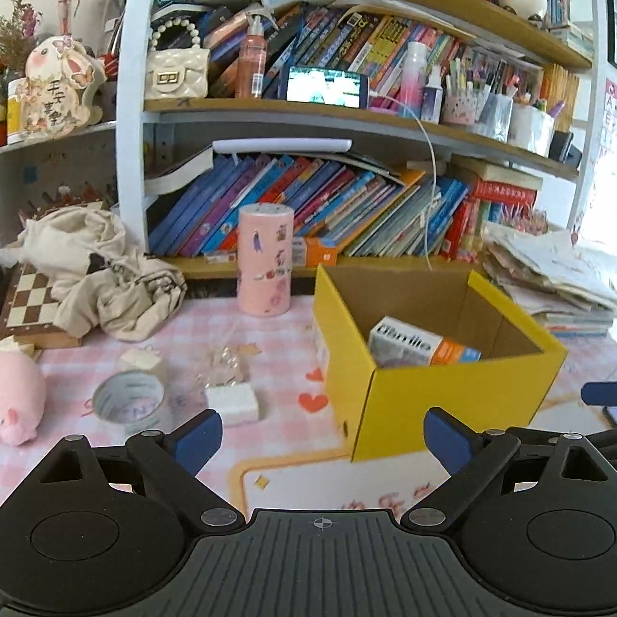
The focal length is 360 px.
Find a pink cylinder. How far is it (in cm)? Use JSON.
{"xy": [266, 261], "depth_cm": 50.0}
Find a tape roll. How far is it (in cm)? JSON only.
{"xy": [131, 403], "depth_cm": 35.4}
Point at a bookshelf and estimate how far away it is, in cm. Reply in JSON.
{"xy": [323, 210], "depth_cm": 64.2}
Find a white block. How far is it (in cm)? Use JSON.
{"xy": [232, 403], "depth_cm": 34.8}
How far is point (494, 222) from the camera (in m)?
0.74
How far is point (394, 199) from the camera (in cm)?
65.1
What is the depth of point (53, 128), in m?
0.37
